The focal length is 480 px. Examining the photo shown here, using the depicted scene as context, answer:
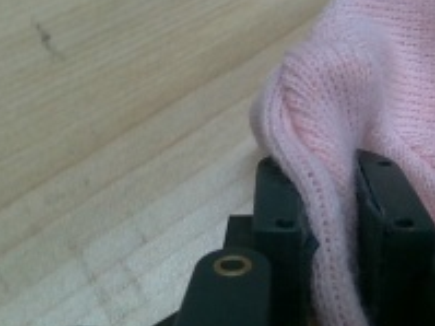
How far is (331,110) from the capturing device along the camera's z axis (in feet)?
0.329

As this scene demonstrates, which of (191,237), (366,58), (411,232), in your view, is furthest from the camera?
(191,237)

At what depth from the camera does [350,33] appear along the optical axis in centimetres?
11.4

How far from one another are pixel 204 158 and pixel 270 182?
0.150ft

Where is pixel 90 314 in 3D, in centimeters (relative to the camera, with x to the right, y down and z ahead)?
(-3.1, 3.8, 12.4)

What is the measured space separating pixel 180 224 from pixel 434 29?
0.087 m

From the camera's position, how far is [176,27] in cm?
15.3

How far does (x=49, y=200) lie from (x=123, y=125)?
1.13 inches

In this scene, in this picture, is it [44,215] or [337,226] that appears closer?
[337,226]

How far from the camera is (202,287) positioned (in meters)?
0.068

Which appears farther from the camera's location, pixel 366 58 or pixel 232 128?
pixel 232 128

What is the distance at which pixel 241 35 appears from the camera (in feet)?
0.494

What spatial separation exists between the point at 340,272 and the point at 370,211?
1.3cm

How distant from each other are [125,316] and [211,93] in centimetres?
6.7

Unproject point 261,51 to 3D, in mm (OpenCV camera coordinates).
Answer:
(14, -35, 148)

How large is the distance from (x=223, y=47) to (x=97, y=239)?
0.069 m

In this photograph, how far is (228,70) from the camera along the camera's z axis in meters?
0.146

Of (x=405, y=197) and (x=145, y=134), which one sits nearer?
(x=405, y=197)

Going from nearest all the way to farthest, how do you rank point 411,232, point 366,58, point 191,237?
1. point 411,232
2. point 366,58
3. point 191,237

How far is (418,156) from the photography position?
0.391ft

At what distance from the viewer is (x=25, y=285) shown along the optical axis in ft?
0.419

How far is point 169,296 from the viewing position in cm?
12.4

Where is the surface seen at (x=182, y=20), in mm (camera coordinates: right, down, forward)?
(-11, -45, 154)
